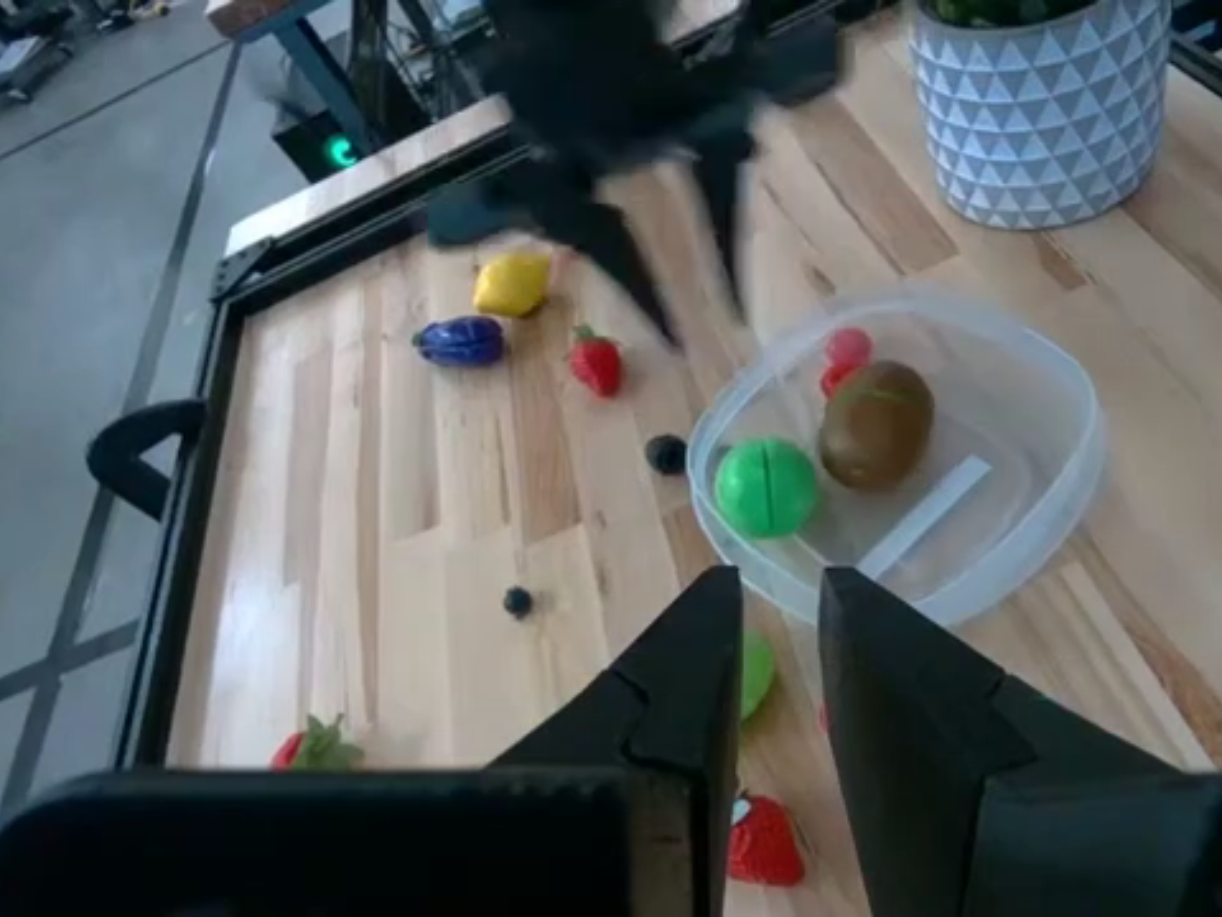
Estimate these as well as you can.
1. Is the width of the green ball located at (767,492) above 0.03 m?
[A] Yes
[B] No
A
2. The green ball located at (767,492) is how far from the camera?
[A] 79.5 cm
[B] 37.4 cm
B
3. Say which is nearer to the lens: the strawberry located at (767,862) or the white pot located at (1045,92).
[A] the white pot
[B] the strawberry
B
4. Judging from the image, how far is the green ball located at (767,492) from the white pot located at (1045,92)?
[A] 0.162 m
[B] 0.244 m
B
